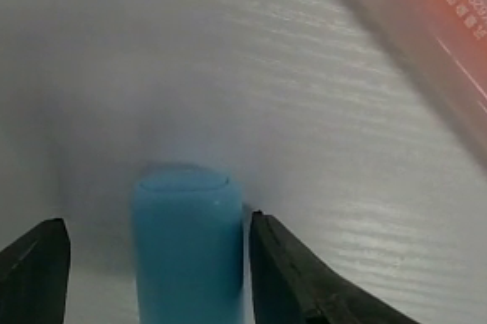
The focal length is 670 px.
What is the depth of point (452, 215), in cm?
15.5
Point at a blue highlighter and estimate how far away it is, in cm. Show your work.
Pixel: (187, 207)
Edge pixels: (137, 260), (242, 259)
Apparent size = √((242 − 137)² + (260 − 259)²) = 105 px
True size ≈ 2.3 cm
Depth = focal length × true size / apparent size = 670 × 2.3 / 105 = 14.7 cm
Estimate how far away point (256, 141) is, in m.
0.15
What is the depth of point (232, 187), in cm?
14.4
